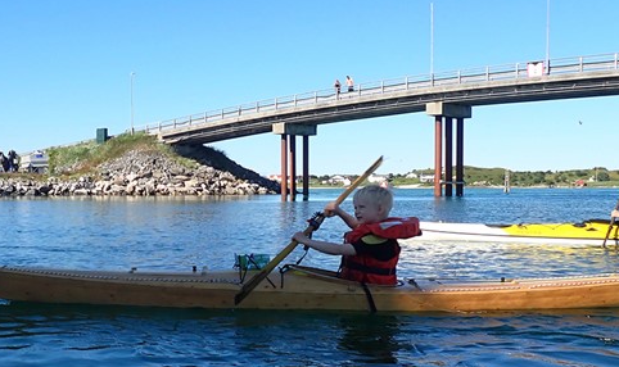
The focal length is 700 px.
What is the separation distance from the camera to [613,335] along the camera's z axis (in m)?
8.35

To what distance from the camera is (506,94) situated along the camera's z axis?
47.9 meters

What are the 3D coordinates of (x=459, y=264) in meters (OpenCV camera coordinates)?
(3.28, 1.79, 15.39)

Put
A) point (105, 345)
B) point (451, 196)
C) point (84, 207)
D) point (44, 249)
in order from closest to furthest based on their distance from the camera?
point (105, 345) → point (44, 249) → point (84, 207) → point (451, 196)

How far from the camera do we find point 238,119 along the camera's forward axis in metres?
60.6

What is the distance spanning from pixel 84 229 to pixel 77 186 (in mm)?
41628

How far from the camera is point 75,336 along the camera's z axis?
8.17 m

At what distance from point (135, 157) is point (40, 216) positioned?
36.3 metres

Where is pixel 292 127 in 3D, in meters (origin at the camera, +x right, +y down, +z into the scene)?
(-1.47, -4.70, 59.02)

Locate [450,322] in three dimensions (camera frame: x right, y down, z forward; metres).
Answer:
(1.79, 1.78, 8.94)

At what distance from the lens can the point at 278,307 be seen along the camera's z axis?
9307mm

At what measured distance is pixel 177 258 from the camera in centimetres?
1646

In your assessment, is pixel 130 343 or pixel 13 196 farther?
pixel 13 196

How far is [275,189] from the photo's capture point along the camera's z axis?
75060mm

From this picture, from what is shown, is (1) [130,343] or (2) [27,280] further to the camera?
(2) [27,280]

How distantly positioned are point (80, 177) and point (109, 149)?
6.73 m

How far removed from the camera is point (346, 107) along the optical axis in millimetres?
54358

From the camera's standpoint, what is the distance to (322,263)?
614 inches

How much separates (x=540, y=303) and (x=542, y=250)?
8971 mm

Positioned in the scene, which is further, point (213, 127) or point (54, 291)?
point (213, 127)

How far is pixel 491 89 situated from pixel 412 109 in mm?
7799

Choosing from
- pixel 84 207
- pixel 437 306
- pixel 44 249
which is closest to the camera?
pixel 437 306

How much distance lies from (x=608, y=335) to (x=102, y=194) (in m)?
60.2
